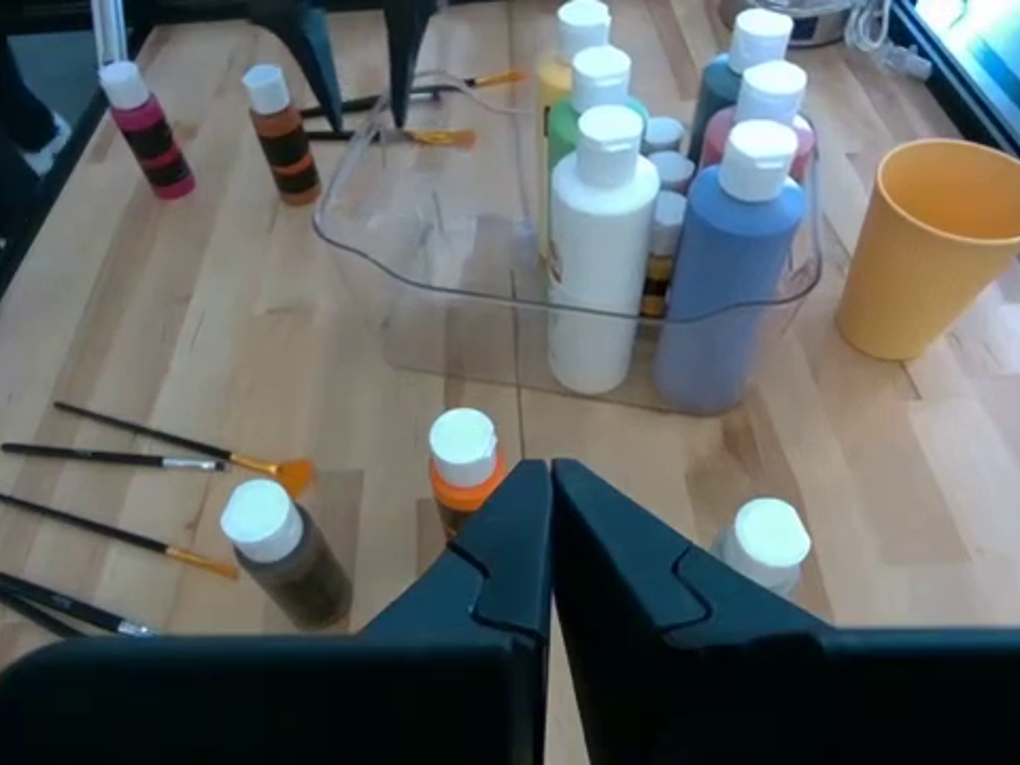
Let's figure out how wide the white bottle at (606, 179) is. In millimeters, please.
~41 millimeters
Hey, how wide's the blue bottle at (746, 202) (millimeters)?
~44 millimeters
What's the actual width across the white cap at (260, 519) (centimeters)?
~3.1 centimeters
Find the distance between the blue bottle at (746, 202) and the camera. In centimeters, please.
~27.9 centimeters
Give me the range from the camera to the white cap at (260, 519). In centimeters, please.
~26.1 centimeters
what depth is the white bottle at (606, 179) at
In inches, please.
~11.0 inches
